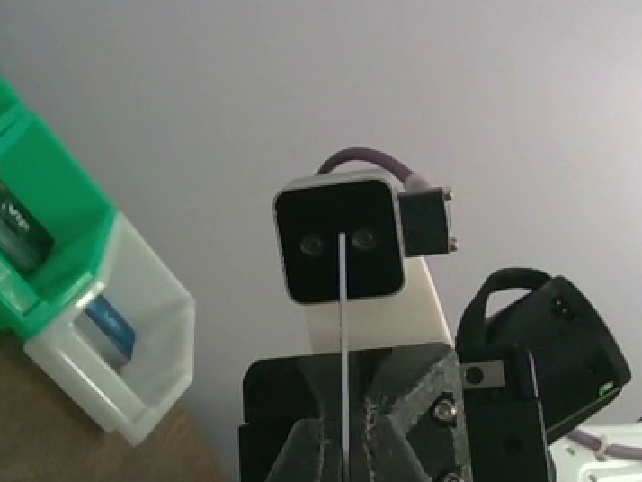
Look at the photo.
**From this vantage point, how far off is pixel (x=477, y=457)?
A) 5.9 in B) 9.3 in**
B

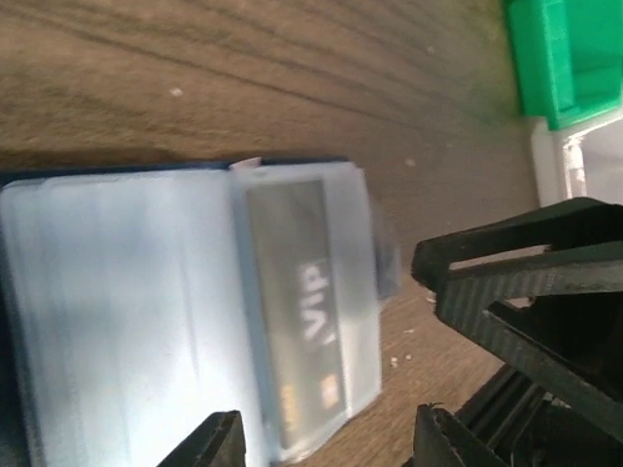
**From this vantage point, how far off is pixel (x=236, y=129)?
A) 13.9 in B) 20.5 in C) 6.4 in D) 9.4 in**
C

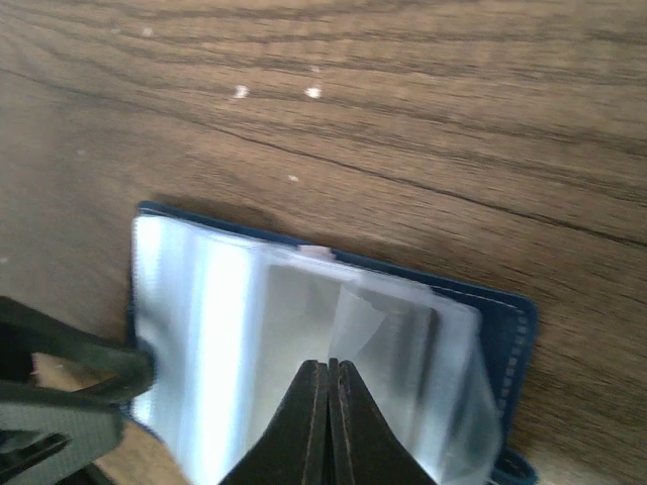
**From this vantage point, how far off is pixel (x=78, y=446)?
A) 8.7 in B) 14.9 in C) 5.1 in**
C

